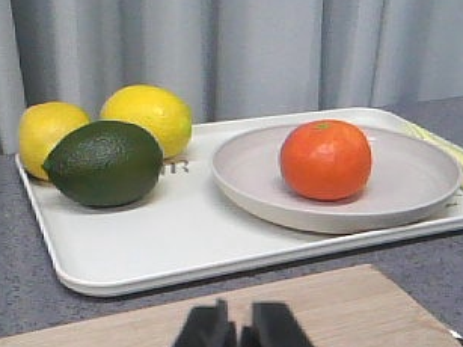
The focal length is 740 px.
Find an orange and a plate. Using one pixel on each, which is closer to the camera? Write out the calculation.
Orange: at (325, 153), depth ≈ 54.3 cm
Plate: at (415, 175), depth ≈ 62.0 cm
Depths: 54.3 < 62.0
Answer: orange
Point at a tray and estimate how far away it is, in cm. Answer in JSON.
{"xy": [184, 234], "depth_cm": 52.3}
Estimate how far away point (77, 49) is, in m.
0.667
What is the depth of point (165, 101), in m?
0.623
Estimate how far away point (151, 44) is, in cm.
71.1
